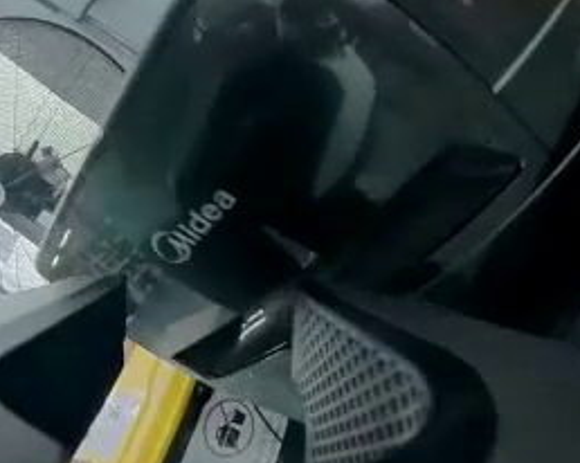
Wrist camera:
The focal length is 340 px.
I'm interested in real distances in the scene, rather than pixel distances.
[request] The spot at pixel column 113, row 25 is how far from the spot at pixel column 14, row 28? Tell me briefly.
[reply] Estimated: 32.7 centimeters.
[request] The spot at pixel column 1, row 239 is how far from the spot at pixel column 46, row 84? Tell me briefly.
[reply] Estimated: 123.0 centimeters.
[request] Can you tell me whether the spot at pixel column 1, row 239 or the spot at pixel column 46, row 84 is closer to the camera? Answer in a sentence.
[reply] The spot at pixel column 46, row 84 is nearer the lens.
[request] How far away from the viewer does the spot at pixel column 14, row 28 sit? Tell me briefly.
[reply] Somewhere near 62.4 centimeters.
